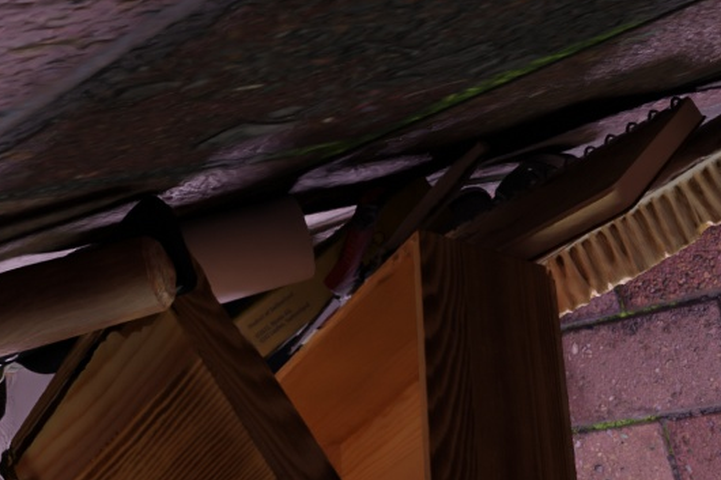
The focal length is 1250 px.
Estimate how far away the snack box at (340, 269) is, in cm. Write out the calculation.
Opposite edges: (240, 330), (430, 187)
Physical size ≈ 17.0 cm
Apparent size = √((430 - 240)² + (330 - 187)²) = 238 px
Depth = focal length × physical size / apparent size = 1250 × 17.0 / 238 = 89.3 cm
